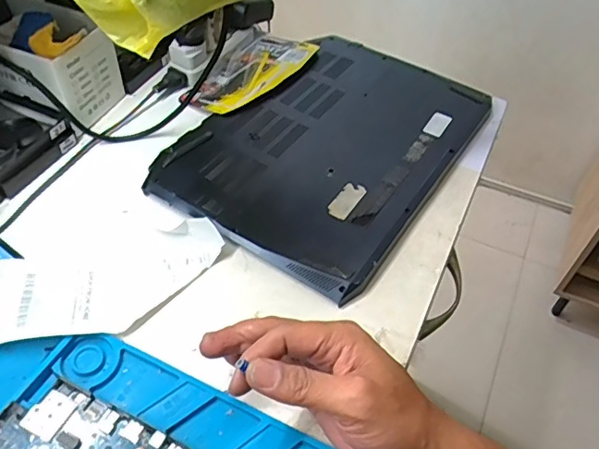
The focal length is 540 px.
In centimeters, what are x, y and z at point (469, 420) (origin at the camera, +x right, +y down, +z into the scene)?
(35.6, 41.3, 113.1)

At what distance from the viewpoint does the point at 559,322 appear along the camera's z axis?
4.217 ft

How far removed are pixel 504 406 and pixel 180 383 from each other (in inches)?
38.97

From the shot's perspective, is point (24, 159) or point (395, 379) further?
point (24, 159)

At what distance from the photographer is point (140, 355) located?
0.423 m

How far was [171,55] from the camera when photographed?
0.671m

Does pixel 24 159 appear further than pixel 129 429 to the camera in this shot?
Yes

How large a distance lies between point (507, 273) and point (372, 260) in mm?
1067

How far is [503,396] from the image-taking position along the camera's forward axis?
3.937 ft

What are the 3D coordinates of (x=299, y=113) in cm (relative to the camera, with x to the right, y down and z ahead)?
(-0.1, -12.9, 62.3)

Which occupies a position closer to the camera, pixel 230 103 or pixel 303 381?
pixel 303 381

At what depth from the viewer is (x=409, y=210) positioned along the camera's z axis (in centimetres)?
52.2

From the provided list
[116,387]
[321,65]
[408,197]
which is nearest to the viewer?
[116,387]

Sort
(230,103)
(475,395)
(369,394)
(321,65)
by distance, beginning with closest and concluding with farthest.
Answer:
(369,394) < (230,103) < (321,65) < (475,395)

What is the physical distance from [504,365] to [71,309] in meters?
1.065

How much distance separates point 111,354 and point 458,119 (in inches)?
17.45

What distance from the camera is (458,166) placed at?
588mm

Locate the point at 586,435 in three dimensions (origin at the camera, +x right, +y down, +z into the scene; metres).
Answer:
(0.610, 0.449, 1.145)

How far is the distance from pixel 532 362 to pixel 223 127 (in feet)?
3.221

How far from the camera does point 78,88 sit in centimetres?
57.8

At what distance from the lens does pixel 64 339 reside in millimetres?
424

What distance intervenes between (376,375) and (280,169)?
0.285 meters

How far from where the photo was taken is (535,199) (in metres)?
1.591
